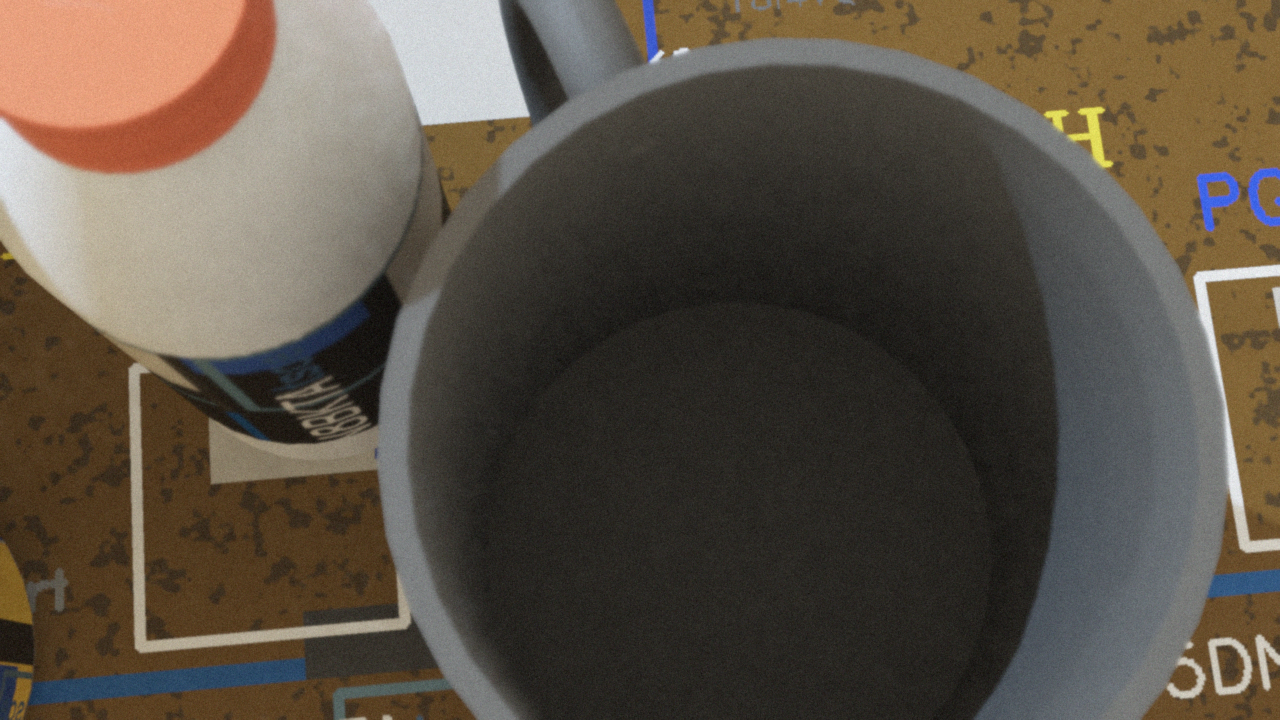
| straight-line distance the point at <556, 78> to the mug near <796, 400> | 6.7 cm |
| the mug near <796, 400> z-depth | 26.9 cm |
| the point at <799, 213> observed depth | 22.6 cm |
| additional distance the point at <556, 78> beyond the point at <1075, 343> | 3.7 cm |
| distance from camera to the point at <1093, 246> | 18.2 cm |
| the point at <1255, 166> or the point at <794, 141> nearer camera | the point at <794, 141> |
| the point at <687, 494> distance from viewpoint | 26.6 cm |
